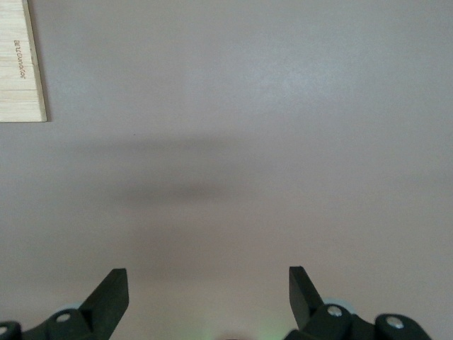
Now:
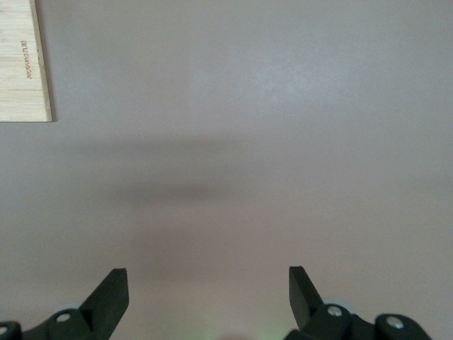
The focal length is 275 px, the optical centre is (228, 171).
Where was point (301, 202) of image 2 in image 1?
[298, 200]
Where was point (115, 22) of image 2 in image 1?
[109, 20]
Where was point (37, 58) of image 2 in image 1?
[31, 57]
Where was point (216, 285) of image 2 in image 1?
[214, 284]
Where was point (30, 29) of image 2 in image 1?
[23, 28]
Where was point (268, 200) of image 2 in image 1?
[265, 198]
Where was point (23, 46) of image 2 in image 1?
[16, 45]
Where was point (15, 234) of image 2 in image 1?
[12, 234]
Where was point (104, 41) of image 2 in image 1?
[98, 40]
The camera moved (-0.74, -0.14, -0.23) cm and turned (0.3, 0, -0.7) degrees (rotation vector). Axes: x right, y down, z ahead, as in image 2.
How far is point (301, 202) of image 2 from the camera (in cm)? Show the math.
Same point in image 1: (298, 200)
Lens distortion: small
Without the rotation = (298, 200) rotated by (-0.3, 0, 0.7) degrees = (298, 202)
Disparity in x = 298 - 301 = -3 px, too small to triangulate
Depth by eye: about 58.5 cm
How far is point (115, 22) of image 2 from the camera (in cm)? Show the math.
Same point in image 1: (109, 20)
Lens distortion: small
Without the rotation = (109, 20) rotated by (-0.3, 0, 0.7) degrees = (111, 20)
Disparity in x = 111 - 115 = -4 px, too small to triangulate
Depth by eye: about 52.6 cm
